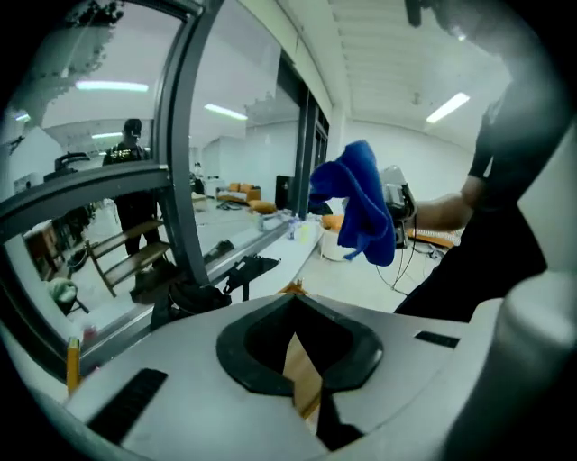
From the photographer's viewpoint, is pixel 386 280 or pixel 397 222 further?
pixel 386 280

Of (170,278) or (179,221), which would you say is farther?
(170,278)

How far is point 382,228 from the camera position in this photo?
0.112 meters

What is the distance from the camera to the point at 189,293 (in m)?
0.515

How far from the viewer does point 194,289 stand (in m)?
0.543

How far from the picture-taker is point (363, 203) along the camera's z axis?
0.114m

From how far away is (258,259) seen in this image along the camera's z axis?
975 mm

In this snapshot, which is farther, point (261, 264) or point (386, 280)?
point (386, 280)

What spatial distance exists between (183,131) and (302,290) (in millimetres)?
771

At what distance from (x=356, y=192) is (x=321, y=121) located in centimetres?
240.1

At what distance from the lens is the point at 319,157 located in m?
2.251

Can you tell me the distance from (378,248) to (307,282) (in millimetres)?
1414

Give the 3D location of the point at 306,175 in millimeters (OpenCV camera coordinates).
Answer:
(220, -774, 1885)

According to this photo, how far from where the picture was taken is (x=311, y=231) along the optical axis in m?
1.656

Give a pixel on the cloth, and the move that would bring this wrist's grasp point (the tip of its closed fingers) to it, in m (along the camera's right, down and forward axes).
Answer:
(361, 210), offset (0.058, -0.071, 0.010)

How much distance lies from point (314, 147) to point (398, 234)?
2032mm

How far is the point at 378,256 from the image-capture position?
145 millimetres

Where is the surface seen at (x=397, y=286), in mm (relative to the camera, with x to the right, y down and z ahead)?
(1334, 743, 1391)
